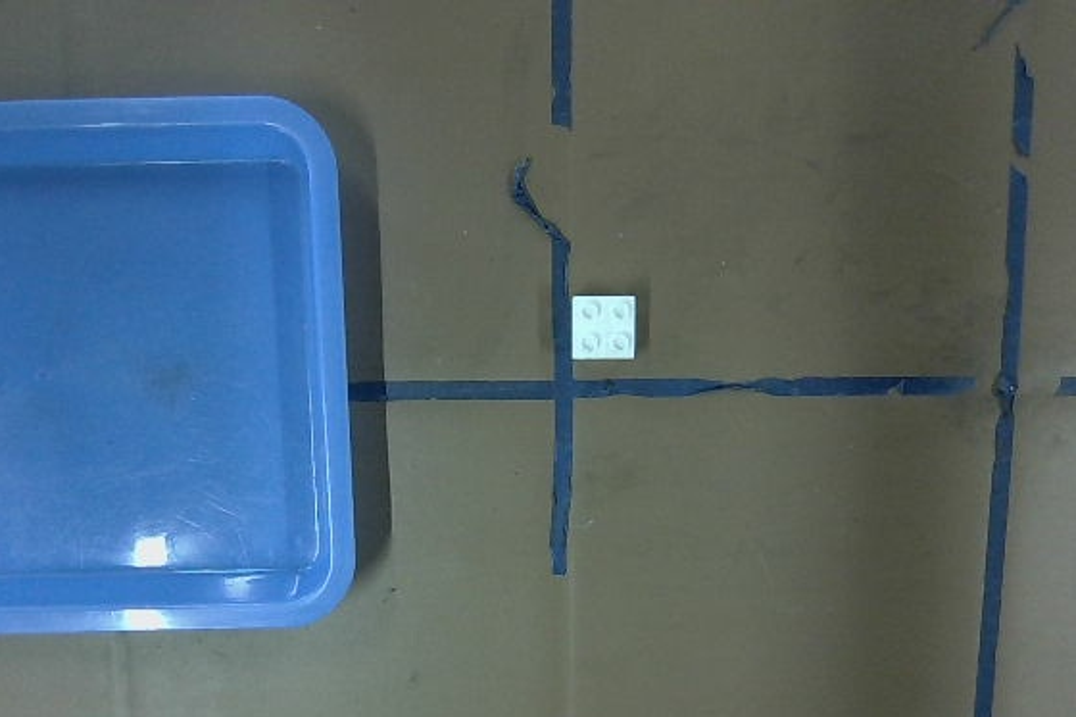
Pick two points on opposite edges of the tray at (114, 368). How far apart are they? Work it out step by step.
Physical span ≈ 26.5 cm
Edges: (115, 98), (129, 630)
Span in pixels = √((129 - 115)² + (630 - 98)²) = 532 px
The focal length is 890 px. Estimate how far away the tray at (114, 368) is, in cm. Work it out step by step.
Distance from the camera = focal length × physical span / span in pixels = 890 × 26.5 / 532 = 44.3 cm
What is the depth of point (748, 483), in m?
0.48
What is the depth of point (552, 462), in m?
0.48
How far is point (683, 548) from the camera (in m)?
0.49
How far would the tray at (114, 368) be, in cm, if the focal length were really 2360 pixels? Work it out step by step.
Distance from the camera = focal length × physical span / span in pixels = 2360 × 26.5 / 532 = 117.6 cm
